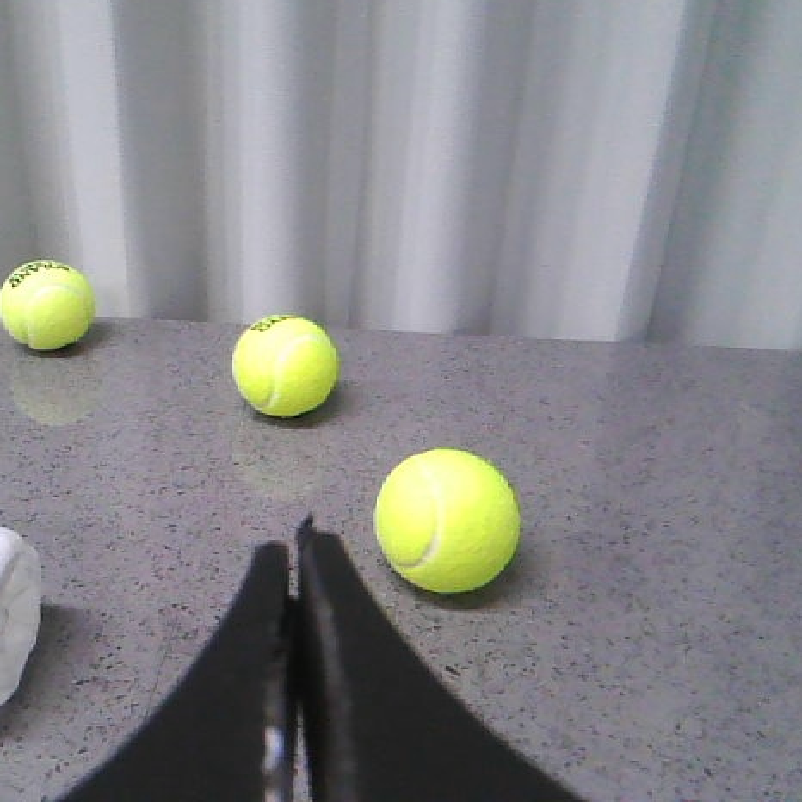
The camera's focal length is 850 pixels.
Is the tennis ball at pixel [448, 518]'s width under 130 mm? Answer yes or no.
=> yes
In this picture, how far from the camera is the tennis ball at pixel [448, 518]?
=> 37.3 cm.
